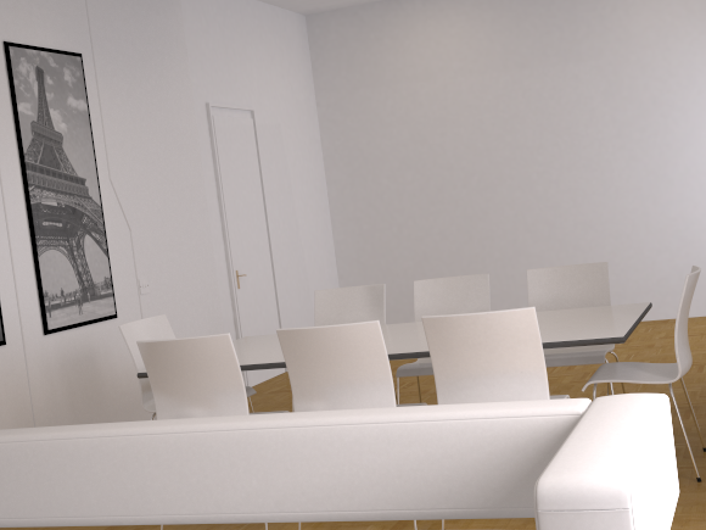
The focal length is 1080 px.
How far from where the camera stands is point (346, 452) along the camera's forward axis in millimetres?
2780

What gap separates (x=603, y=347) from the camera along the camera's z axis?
6.06 meters

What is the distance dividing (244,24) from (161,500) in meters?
7.58

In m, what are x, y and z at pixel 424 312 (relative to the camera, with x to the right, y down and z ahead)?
(0.43, 0.29, 6.51)

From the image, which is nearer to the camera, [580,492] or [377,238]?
[580,492]

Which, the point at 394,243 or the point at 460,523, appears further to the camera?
the point at 394,243

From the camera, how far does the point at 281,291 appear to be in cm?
1016

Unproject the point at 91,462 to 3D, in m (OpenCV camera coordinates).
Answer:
(-0.74, 0.56, 3.06)

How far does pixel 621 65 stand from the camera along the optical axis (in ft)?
33.6

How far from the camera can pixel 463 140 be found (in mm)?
10871

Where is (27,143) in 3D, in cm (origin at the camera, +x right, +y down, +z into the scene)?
(-198, -74, 660)

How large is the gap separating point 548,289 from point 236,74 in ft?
14.8

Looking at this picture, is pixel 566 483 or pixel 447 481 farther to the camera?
pixel 447 481

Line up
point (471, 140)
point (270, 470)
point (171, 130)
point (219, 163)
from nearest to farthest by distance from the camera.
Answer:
point (270, 470)
point (171, 130)
point (219, 163)
point (471, 140)

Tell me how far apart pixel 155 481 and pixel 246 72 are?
734 cm

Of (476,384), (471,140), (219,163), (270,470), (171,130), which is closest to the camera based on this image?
(270,470)

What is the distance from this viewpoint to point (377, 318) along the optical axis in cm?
661

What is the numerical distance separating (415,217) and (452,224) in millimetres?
397

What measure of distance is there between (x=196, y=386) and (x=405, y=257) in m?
6.47

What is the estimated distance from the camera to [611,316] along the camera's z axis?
5288 mm

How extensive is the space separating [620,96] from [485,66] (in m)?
1.37

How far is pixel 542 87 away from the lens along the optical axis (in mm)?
10541

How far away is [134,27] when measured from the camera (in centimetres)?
789
